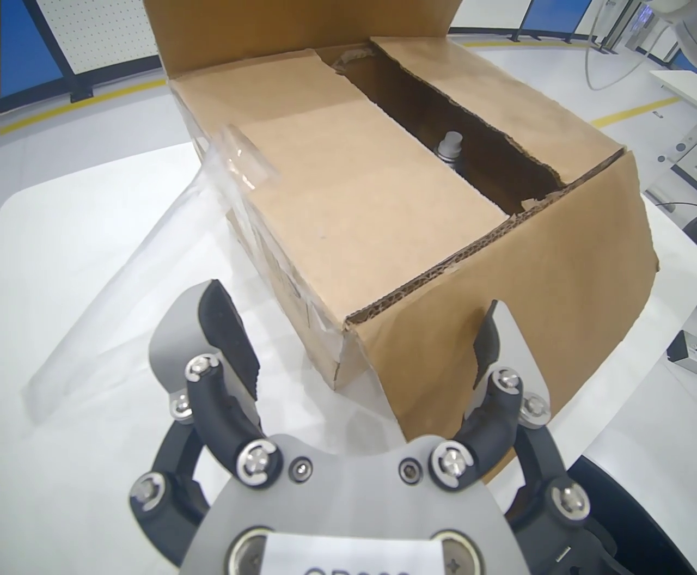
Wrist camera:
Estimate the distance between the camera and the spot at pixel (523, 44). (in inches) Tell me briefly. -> Around 106.9 inches.
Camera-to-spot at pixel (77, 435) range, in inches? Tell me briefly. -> About 7.9 inches from the camera.
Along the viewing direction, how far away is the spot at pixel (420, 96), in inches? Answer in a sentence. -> The camera is 11.2 inches from the spot at pixel (420, 96).
